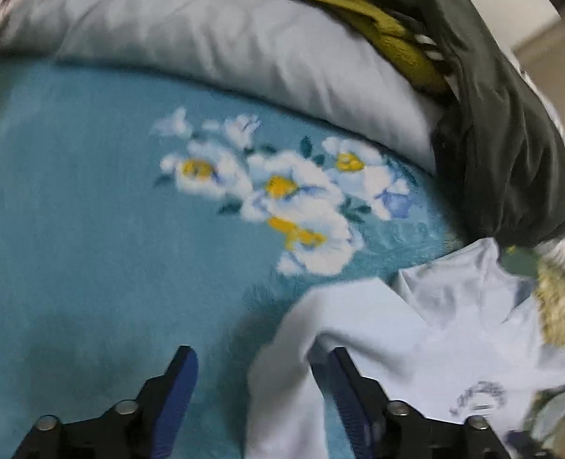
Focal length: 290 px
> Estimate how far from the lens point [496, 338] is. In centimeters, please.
26.9 cm.
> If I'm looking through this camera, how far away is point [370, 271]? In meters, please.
0.234 m.
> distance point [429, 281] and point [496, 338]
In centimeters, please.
17.5 cm.
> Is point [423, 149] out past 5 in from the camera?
Yep.
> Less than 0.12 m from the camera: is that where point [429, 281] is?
Nope.
